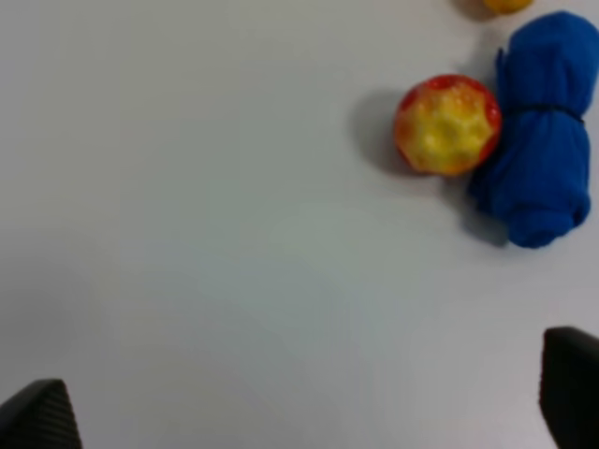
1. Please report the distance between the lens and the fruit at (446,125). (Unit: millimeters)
It's 358 millimeters away.
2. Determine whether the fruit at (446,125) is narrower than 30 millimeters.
No
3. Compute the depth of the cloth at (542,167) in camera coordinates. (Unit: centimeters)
The depth is 36.5 centimeters.
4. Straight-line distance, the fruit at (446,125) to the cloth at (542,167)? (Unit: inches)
~2.7 inches
